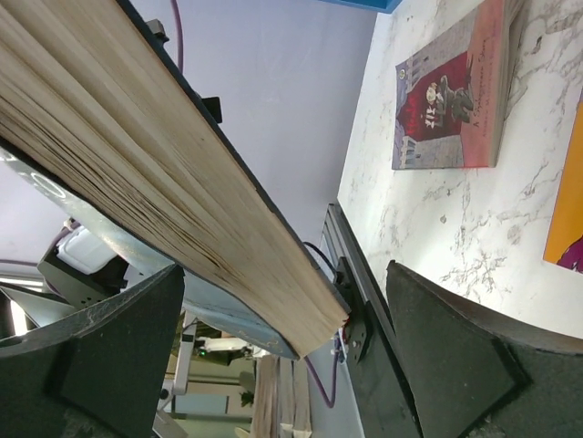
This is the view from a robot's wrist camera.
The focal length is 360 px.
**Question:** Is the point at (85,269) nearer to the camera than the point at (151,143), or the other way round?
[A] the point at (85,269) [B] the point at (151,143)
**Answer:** [B] the point at (151,143)

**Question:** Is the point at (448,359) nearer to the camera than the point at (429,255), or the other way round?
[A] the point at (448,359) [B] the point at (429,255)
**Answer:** [A] the point at (448,359)

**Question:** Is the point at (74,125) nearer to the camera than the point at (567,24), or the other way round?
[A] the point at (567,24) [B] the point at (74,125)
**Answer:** [B] the point at (74,125)

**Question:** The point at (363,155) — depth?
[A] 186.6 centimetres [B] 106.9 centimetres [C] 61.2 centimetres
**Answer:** [C] 61.2 centimetres

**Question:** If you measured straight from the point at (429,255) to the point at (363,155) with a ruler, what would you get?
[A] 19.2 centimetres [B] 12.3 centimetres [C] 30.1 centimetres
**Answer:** [C] 30.1 centimetres

